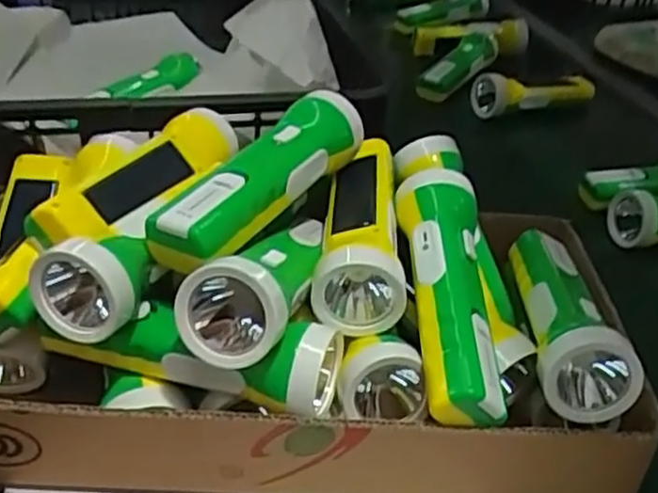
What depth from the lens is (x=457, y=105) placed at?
2.859ft

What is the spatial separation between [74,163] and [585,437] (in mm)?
374

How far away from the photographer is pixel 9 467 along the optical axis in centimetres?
40.3

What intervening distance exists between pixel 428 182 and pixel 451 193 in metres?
0.016

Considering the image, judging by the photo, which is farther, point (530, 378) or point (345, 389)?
point (530, 378)

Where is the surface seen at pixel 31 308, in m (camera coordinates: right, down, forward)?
(-0.157, 0.033, 0.395)

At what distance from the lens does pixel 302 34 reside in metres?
0.560

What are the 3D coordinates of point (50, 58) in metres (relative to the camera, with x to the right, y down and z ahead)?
(-0.340, -0.229, 0.913)

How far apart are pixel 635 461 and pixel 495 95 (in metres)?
0.504

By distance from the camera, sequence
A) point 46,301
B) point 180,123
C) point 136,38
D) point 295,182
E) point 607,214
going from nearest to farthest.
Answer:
1. point 46,301
2. point 295,182
3. point 180,123
4. point 607,214
5. point 136,38

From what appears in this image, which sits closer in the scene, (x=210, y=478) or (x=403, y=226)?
(x=210, y=478)

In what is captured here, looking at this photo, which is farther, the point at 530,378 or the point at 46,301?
the point at 530,378

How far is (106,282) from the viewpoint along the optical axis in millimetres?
371

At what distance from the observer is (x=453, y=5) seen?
103.1 centimetres

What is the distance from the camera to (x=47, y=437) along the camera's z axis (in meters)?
0.386

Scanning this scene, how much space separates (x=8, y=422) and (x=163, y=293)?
3.96 inches

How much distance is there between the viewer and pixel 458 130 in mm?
877

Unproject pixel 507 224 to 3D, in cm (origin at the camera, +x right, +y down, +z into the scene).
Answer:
(13.3, -1.6, 54.1)

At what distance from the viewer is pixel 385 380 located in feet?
1.370

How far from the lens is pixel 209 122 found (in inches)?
20.52

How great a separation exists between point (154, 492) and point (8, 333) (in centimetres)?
11.9

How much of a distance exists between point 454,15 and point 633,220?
0.488 meters

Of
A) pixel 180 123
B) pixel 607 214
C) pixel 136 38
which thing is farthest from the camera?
pixel 136 38
